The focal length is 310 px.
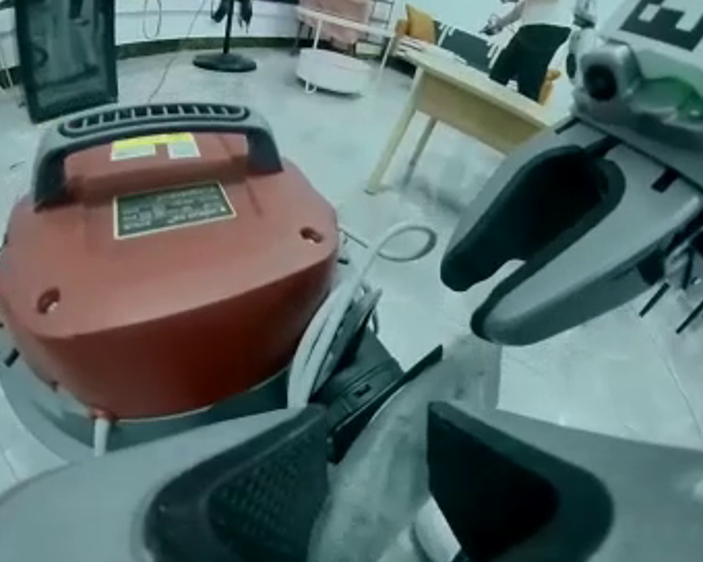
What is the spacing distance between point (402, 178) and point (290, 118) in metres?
0.619

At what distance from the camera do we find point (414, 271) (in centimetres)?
85.5

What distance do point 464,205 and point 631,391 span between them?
0.902 metres

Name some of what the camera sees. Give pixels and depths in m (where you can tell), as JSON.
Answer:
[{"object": "red vacuum cleaner", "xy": [160, 261], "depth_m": 0.126}, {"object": "grey fabric dust bag", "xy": [379, 486]}]

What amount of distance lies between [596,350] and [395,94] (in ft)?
7.235

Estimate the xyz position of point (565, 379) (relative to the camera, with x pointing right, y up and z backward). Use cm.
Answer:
(56.4, -27.5, -71.3)

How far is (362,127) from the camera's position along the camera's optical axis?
4.857 ft

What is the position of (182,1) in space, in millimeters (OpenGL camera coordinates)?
(-1195, 1856, -1504)

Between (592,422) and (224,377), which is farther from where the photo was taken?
(592,422)

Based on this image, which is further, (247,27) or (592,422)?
(247,27)

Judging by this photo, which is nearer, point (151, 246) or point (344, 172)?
point (151, 246)

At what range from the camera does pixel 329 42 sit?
8.334ft

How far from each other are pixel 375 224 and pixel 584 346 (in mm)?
761

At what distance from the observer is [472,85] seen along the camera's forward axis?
2.202ft

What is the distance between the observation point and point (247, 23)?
1.986 m

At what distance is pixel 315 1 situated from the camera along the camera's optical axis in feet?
6.382

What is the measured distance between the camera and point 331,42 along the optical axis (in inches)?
99.64

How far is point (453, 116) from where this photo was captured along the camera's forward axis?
0.773 metres
